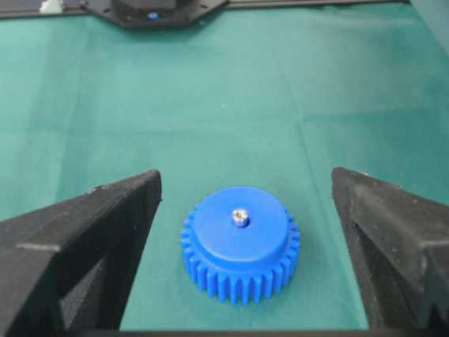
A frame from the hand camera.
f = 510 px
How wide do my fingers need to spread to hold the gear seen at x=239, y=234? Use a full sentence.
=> Side to side, the width of the gear seen at x=239, y=234 is about 8.5 cm.
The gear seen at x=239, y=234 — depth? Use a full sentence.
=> The gear seen at x=239, y=234 lies at roughly 36.7 cm from the camera.
